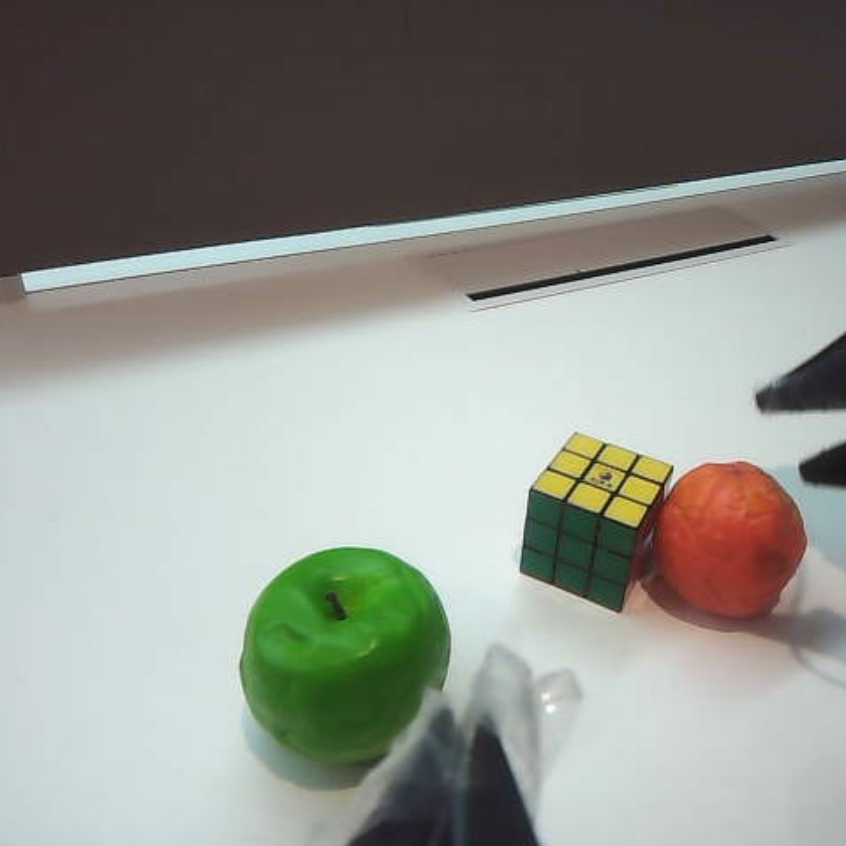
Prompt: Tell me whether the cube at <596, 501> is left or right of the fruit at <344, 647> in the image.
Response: right

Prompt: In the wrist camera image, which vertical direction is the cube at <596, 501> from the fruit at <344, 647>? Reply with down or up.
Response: up

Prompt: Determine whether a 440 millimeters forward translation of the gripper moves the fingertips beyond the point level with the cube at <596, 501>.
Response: yep

